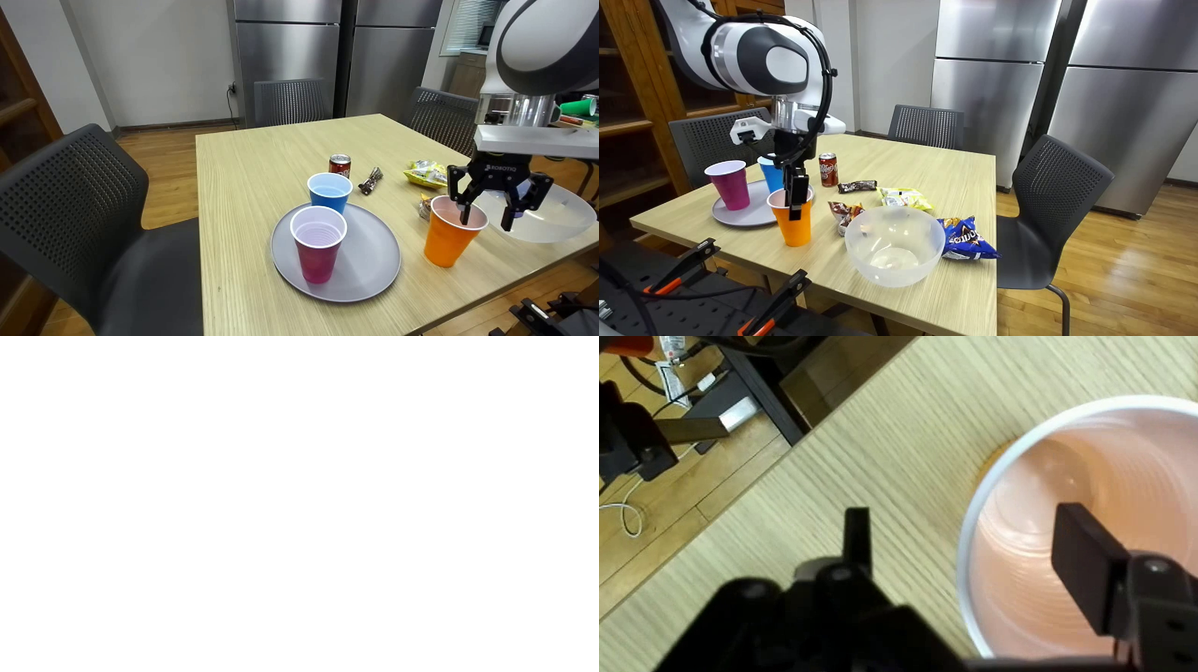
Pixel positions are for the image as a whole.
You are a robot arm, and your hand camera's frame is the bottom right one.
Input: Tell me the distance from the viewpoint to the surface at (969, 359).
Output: around 26.3 centimetres
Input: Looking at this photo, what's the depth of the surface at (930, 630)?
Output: around 9.9 centimetres
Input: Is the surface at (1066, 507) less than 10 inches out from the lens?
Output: yes
